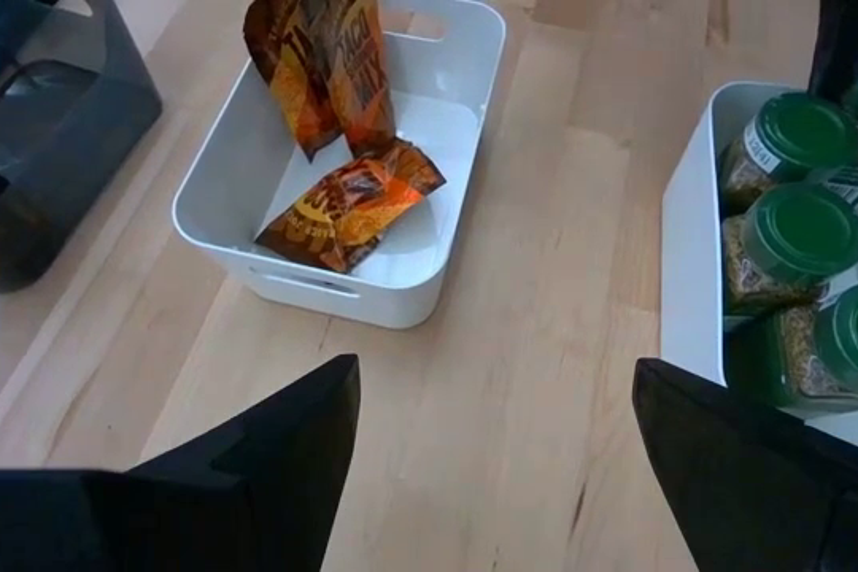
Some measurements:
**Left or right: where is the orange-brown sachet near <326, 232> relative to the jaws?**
left

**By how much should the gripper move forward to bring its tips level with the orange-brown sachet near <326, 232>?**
0.203m

